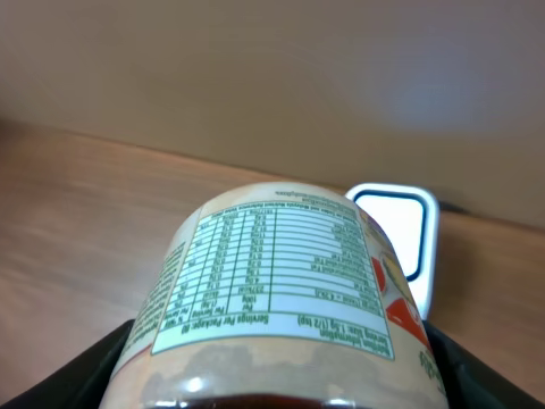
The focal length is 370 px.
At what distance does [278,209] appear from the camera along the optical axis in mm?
87

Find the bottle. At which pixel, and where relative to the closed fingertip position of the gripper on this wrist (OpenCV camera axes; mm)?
(282, 284), offset (0, -20, -26)

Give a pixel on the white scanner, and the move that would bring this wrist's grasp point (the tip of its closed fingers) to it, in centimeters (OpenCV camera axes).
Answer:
[401,227], offset (12.0, -1.3, 25.1)

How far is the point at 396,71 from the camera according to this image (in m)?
0.318

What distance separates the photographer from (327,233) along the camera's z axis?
82mm

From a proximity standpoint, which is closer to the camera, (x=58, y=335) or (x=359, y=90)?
(x=359, y=90)

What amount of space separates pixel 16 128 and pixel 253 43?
62.2cm

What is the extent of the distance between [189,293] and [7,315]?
1.818 ft

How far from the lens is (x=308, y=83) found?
374mm

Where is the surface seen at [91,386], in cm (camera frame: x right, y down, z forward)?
(-3.3, 3.3, 6.6)

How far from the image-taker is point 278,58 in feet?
1.191

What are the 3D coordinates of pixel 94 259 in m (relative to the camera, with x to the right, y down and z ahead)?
(-0.244, 0.076, 0.509)

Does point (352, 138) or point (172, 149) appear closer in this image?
point (352, 138)

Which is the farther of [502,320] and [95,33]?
[95,33]

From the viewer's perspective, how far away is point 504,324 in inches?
13.72

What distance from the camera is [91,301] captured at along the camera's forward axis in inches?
18.62

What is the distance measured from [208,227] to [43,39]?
1.830ft

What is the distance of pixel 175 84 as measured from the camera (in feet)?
1.521

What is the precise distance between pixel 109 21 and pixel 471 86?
386 mm
